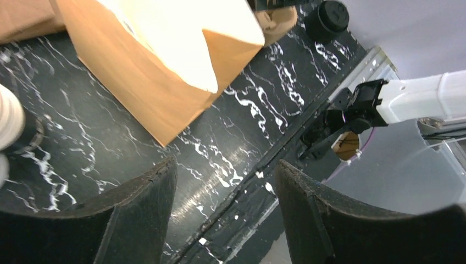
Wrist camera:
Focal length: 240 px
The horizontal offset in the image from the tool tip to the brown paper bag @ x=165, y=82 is 0.051 meters to the left.
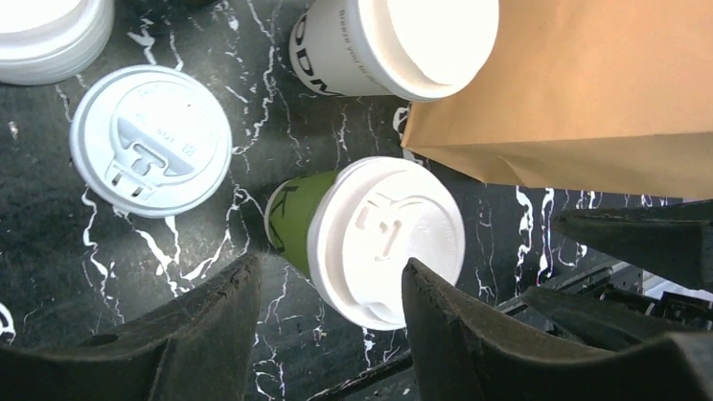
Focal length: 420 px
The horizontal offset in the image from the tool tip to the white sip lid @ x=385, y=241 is 0.026 meters to the right.
